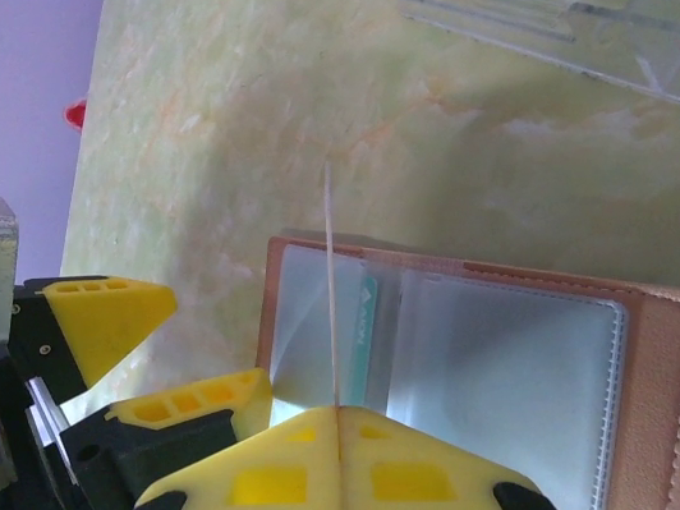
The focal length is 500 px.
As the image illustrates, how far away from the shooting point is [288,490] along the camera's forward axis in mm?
72

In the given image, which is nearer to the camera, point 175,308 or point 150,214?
point 175,308

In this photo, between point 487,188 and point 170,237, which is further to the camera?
point 170,237

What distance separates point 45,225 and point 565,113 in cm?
62.9

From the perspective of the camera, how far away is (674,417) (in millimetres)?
106

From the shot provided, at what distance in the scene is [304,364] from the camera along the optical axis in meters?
0.197

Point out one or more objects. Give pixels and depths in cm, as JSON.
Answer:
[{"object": "teal card", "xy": [361, 336], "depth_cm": 17.2}, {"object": "thin pale credit card", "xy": [330, 288], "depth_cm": 18.3}]

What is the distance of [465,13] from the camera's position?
0.514 ft

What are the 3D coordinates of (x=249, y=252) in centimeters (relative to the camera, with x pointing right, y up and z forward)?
(-4.4, 0.1, 24.3)

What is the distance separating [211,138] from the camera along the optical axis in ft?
0.945

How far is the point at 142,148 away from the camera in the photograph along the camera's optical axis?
377 mm

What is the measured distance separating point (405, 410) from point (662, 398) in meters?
0.071

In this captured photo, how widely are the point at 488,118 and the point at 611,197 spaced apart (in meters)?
0.044

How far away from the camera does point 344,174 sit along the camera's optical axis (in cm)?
19.4

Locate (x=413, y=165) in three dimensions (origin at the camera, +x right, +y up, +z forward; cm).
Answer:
(2.5, 3.0, 16.8)

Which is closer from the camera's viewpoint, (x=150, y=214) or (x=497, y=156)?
(x=497, y=156)

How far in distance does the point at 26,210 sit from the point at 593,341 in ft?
2.104

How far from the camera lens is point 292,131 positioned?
8.88 inches
